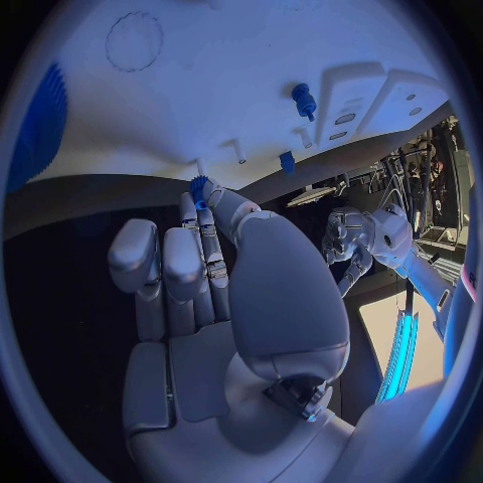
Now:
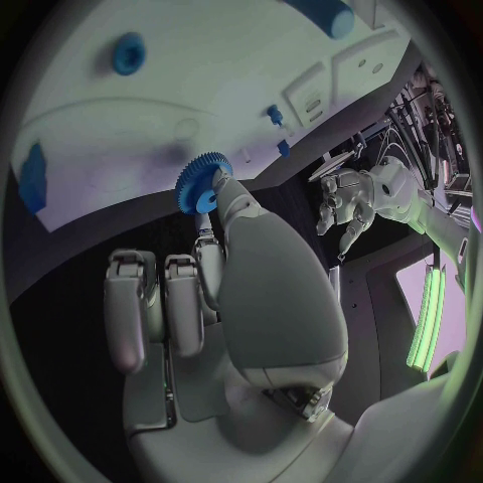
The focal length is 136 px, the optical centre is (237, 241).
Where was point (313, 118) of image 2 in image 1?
[334, 136]
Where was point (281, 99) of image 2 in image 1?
[319, 82]
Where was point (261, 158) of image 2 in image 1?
[255, 166]
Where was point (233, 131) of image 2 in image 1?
[236, 98]
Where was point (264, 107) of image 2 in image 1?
[294, 80]
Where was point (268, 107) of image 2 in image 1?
[298, 85]
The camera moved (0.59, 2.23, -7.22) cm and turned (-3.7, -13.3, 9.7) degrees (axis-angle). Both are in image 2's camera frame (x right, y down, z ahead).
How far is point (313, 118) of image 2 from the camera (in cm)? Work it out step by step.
In image 1: (334, 136)
Lens distortion: too large to triangulate
Depth by eye ≈ 15.9 cm
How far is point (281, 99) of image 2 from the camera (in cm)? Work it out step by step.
In image 1: (319, 82)
Lens distortion: too large to triangulate
Depth by eye ≈ 11.5 cm
